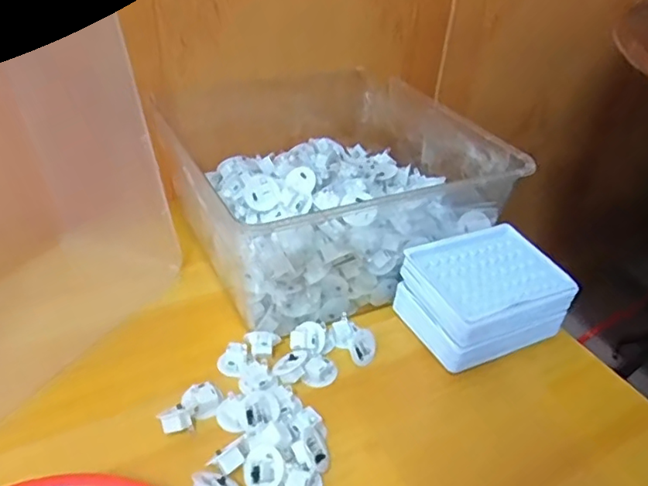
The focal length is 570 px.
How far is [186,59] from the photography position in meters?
0.621

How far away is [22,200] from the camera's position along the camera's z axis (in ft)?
1.945

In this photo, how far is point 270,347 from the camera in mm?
501

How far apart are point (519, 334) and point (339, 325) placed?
16.0 cm

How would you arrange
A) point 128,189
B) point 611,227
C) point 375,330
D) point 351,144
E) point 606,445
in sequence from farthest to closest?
point 611,227, point 351,144, point 128,189, point 375,330, point 606,445

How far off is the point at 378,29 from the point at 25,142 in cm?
42.4

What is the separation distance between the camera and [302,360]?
1.608 feet

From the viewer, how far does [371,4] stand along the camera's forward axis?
2.256 feet

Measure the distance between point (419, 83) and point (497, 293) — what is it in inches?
14.77

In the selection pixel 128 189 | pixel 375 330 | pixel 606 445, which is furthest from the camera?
pixel 128 189

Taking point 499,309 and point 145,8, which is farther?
point 145,8

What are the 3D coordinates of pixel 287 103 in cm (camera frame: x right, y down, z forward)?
(-4.6, -17.9, 73.2)

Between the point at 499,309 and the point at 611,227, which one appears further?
the point at 611,227

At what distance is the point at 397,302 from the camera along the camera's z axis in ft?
1.822

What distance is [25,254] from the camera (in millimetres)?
590

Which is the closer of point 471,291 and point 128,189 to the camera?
point 471,291

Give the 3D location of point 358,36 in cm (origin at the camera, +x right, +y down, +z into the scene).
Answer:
(4.3, -25.5, 70.8)

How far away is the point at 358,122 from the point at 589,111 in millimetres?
500

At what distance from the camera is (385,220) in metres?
0.527

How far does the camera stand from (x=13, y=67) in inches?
22.35

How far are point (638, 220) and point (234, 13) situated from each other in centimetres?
90.1

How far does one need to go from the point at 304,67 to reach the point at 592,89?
55.1 centimetres

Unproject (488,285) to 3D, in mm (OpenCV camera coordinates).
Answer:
(147, 38, 512)
